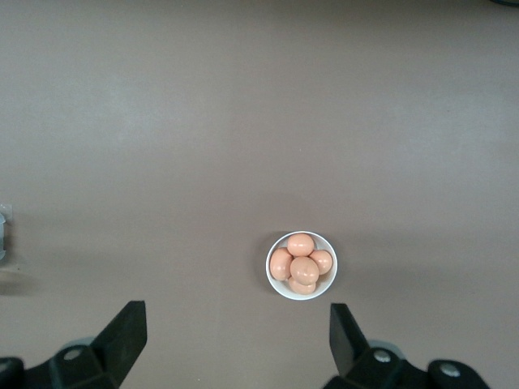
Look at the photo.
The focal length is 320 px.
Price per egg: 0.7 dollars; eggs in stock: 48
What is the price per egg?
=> 0.7 dollars
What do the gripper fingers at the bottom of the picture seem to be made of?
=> They seem to be made of dark plastic or metal, with metal screws or bolts in them.
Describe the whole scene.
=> A small white bowl holding several egg-like, light brown objects sits on a plain, smooth surface. Two black gripper fingers reach in from the bottom corners, and a bit of a pale object shows at the left edge. The rest of the surface is mostly empty.
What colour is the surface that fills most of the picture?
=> It is a plain greyish beige.
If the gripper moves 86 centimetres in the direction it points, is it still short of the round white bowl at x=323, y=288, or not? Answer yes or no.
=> no
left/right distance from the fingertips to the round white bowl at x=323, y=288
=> right: 11.9 centimetres
